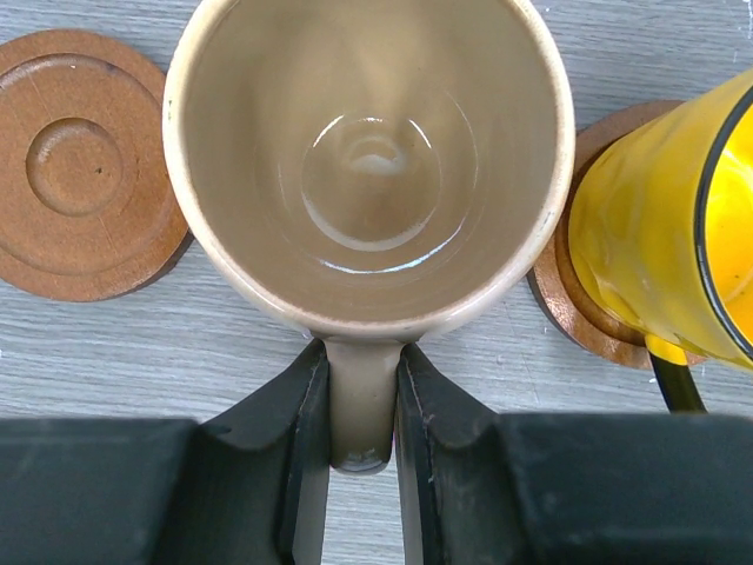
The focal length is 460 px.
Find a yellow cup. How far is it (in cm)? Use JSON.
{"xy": [660, 228], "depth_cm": 11.8}
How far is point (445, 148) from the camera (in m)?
0.16
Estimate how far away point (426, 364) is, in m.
0.11
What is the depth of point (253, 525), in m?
0.06
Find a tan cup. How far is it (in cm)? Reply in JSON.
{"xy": [370, 153], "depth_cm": 16.9}
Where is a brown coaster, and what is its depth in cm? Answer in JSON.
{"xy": [92, 224], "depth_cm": 19.1}
